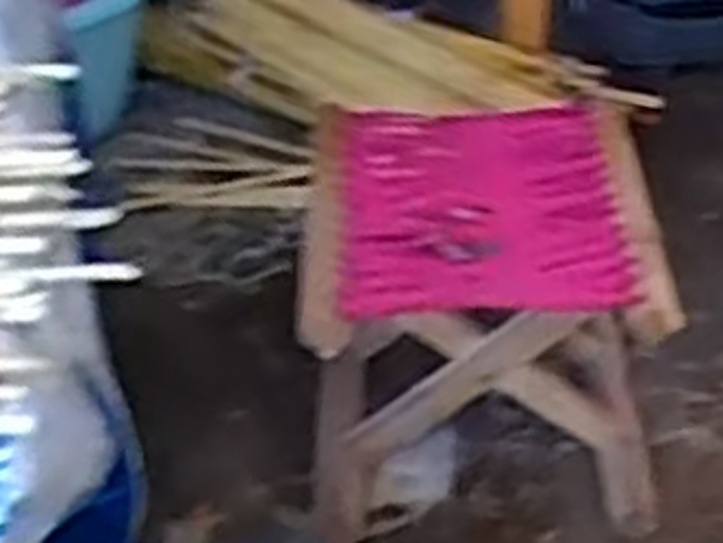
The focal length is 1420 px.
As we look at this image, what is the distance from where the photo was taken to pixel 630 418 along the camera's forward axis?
114.8cm

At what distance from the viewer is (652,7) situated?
1.714 metres

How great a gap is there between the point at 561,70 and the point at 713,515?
59.9cm

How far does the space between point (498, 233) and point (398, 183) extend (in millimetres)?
90

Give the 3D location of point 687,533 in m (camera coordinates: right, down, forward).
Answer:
(0.249, 0.201, 1.061)

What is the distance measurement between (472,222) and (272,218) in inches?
15.62

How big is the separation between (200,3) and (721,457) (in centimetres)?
83.5

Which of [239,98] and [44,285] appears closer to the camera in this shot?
[44,285]

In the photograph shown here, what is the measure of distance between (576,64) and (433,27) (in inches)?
6.30

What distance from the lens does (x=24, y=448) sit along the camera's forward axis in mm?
730

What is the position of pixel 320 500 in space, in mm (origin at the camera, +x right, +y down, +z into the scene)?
(-31, 178, 1105)

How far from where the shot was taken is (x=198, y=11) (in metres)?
1.642

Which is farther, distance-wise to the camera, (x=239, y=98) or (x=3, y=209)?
(x=239, y=98)

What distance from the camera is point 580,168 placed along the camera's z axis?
3.599ft

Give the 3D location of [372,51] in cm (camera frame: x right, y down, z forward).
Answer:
(1.3, -23.8, 155.3)

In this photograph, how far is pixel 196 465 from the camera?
3.690ft

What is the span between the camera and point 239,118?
1.561m

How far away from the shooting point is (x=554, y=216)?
104.9 centimetres

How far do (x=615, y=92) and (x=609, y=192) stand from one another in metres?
0.489

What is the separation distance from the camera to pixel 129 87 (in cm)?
160.8
